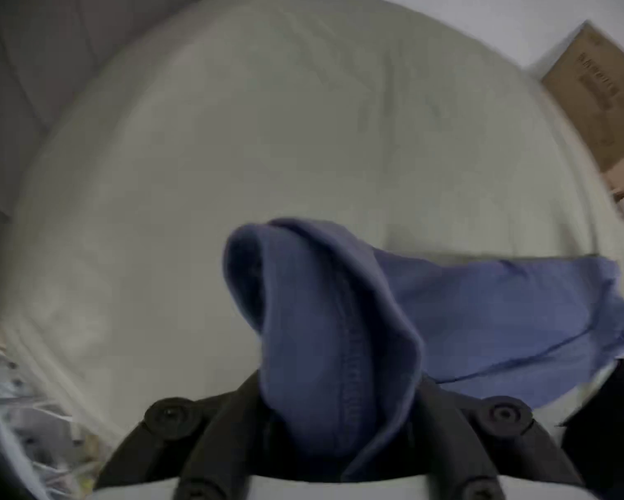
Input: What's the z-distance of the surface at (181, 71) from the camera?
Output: 0.226 meters.
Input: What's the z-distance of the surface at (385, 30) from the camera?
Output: 0.326 meters.
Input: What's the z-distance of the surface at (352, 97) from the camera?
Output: 0.229 meters.
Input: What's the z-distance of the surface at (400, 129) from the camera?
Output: 0.221 meters.
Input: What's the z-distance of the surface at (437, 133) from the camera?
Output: 0.227 meters.
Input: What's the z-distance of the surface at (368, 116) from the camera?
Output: 0.221 meters.
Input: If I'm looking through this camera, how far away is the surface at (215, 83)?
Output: 0.220 meters.
